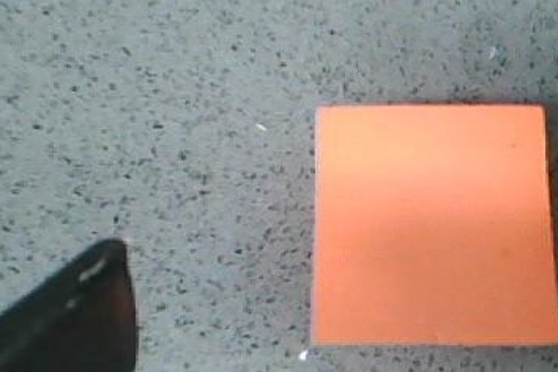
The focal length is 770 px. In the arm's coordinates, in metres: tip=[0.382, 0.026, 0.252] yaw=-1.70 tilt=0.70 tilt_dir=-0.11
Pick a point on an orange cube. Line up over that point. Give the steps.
Orange cube: at (435, 224)
Where the gripper would land: (409, 318)
Error right in the image ≈ 0.008 m
Error up in the image ≈ 0.022 m
Image right, in the arm's axes = (cos(yaw), sin(yaw)) = (cos(-1.70), sin(-1.70)) = (-0.129, -0.992)
Image up, in the arm's axes = (-sin(yaw), cos(yaw)) = (0.992, -0.129)
Move = error right · image right + error up · image up = 0.008 · (-0.129, -0.992) + 0.022 · (0.992, -0.129) = (0.021, -0.011) m
New position = tip + move = (0.382, 0.026) + (0.021, -0.011) = (0.403, 0.015) m
Distance to move = √(0.021² + (-0.011)²) = 0.024 m
Already lined up (within 0.02 m)? 0.024 ≥ 0.02, so no
